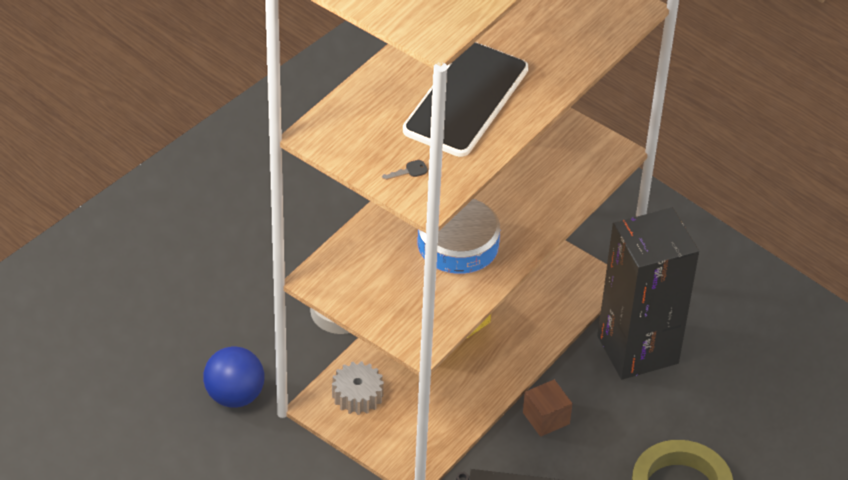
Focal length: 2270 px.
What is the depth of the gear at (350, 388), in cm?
249.3
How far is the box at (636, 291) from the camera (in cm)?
250.5
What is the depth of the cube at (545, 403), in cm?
251.1
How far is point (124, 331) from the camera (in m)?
2.570
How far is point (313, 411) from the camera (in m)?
2.494
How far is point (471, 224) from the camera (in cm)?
235.2
